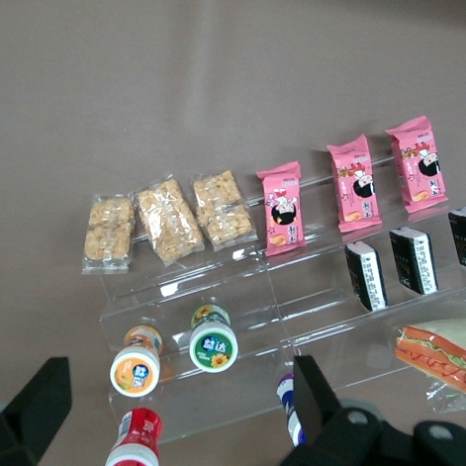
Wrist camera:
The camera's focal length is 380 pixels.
If the robot grabbed the green gum at (213, 344) when it meant to grab the orange-lidded jar at (135, 372), did it err to the left or right?
Answer:
Right
Which direction, left or right, would the orange-lidded jar at (135, 372) travel in this view if relocated farther from the gripper on the same side?
Answer:
Left
